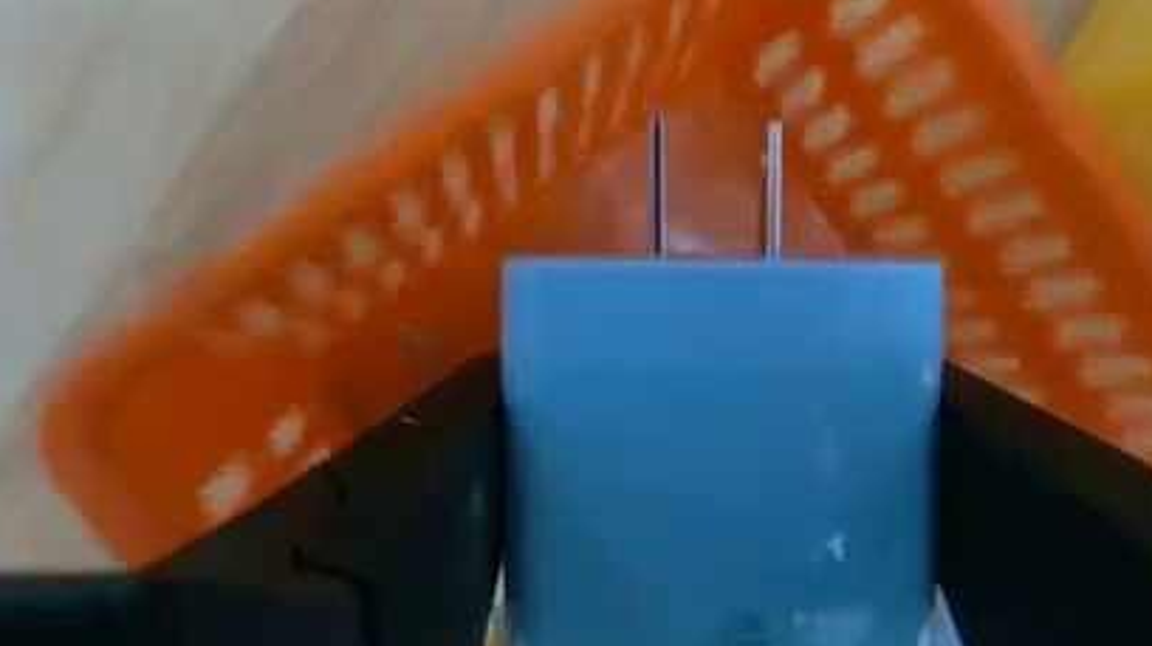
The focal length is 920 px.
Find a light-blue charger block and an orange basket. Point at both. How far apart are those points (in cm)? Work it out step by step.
Light-blue charger block: at (721, 385), depth: about 8.8 cm
Orange basket: at (814, 12), depth: about 13.2 cm
Gap across the image: about 5.0 cm
Depth gap = 13.2 - 8.8 = 4.4 cm
Straight-line distance = sqrt(gap across the image^2 + depth gap^2) = sqrt(5.0^2 + 4.4^2) = 6.7 cm
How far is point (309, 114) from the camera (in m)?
0.147
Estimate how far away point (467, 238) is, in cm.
14.0
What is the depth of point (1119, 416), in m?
0.139
